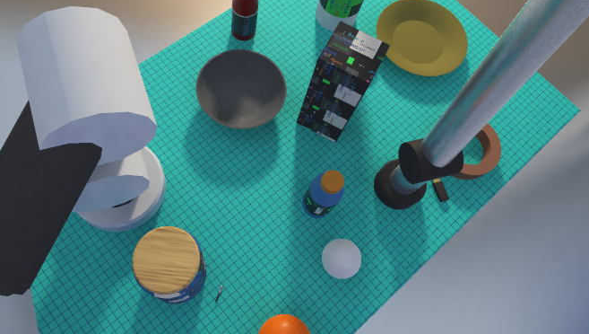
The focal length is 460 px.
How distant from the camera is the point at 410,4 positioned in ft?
2.827

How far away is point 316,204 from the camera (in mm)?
653

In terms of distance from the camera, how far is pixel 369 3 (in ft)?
2.862

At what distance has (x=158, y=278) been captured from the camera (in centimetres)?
51.5

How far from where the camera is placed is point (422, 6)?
86.6 centimetres

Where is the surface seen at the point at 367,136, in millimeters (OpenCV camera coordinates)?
(121, -51, 773)

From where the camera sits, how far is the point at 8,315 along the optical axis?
0.388 m

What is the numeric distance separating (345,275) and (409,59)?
41.6cm

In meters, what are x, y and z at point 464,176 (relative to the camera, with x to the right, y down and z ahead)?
(0.275, 0.015, 0.759)

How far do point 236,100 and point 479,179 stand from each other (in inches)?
16.69

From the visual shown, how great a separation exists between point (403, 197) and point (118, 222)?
0.422 meters

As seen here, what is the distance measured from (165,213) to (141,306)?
0.136 meters

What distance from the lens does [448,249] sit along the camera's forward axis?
1.600 m

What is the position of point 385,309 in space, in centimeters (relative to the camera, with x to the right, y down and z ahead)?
(29.2, 45.6, 149.9)

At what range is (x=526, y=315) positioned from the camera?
1.561 metres

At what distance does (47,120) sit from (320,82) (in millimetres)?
365

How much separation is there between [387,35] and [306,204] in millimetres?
366

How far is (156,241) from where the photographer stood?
52.9 centimetres
